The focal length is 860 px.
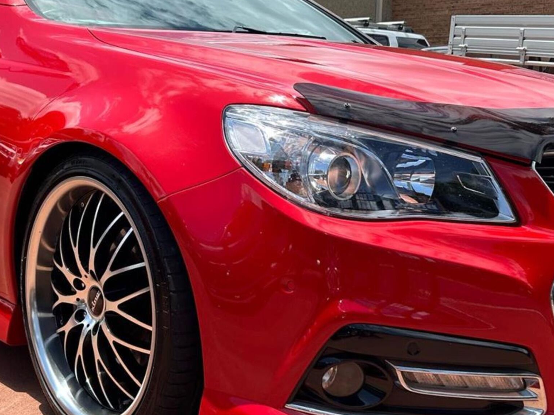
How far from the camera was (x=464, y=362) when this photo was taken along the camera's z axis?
1819 mm

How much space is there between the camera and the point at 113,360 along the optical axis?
88.3 inches

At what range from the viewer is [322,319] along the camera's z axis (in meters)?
1.77

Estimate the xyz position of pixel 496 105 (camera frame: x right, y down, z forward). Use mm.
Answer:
(515, -242, 2032)

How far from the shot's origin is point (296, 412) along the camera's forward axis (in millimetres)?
1833

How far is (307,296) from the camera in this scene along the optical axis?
5.81ft

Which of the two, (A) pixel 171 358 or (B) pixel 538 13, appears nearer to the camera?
(A) pixel 171 358

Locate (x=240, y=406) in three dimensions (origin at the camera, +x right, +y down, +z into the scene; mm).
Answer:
(-79, 434, 1887)

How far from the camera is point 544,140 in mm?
1916

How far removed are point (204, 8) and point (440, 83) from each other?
3.69ft

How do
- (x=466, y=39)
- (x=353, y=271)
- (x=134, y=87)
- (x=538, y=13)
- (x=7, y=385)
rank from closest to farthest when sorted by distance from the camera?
1. (x=353, y=271)
2. (x=134, y=87)
3. (x=7, y=385)
4. (x=466, y=39)
5. (x=538, y=13)

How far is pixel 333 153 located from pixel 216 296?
1.30 feet

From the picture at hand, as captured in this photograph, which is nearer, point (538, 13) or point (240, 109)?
point (240, 109)

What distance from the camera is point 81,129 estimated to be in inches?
83.4

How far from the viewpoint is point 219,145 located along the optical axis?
1.88 m

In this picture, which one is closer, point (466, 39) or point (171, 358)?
point (171, 358)

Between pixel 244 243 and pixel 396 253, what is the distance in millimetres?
315

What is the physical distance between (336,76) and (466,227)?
49 cm

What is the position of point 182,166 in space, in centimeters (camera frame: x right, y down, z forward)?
(-21, -9, 191)

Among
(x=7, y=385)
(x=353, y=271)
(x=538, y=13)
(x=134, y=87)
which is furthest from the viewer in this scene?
(x=538, y=13)

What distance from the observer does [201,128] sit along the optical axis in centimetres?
192

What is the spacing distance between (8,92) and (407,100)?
116cm

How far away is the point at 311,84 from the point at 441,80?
0.43 m
